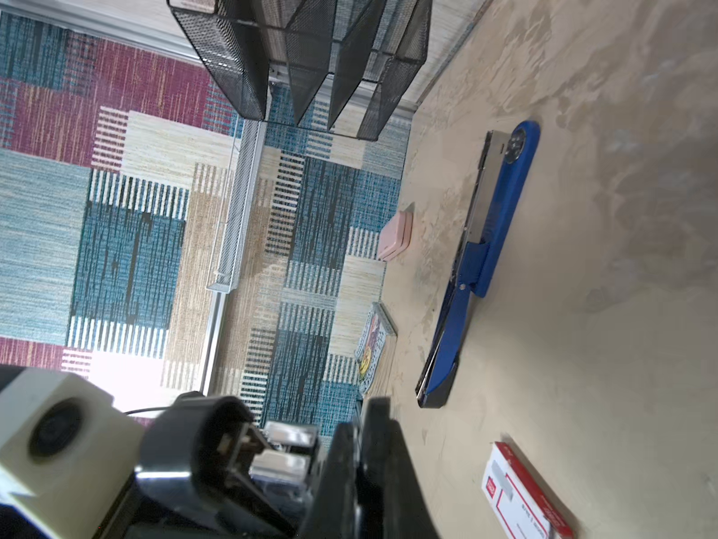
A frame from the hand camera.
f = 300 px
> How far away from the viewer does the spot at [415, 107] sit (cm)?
From the lens, the spot at [415, 107] is about 72.2 cm away.
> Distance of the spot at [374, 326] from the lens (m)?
Looking through the camera, the spot at [374, 326] is about 0.663 m away.
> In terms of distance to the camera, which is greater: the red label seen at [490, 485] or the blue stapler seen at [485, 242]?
Comparing the red label seen at [490, 485] with the blue stapler seen at [485, 242], the object at greater depth is the blue stapler.
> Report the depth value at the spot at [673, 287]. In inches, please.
Seen from the camera, the spot at [673, 287] lies at a depth of 5.5 in.
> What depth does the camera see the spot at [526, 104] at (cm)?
Relative to the camera, the spot at [526, 104] sits at a depth of 27.7 cm.
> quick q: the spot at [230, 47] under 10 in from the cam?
No
